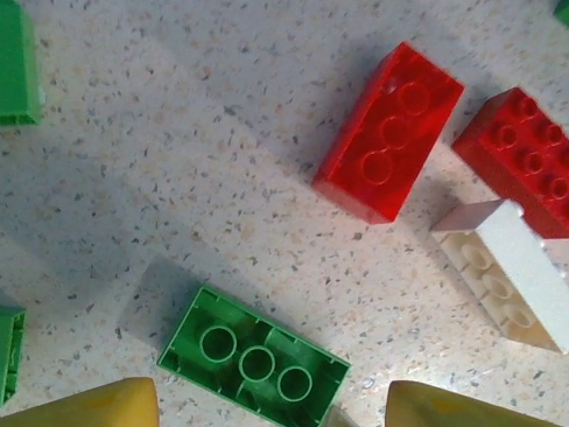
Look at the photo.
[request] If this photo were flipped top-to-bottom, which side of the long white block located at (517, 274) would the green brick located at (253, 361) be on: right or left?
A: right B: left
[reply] B
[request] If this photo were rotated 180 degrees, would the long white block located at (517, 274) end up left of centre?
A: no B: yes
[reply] B
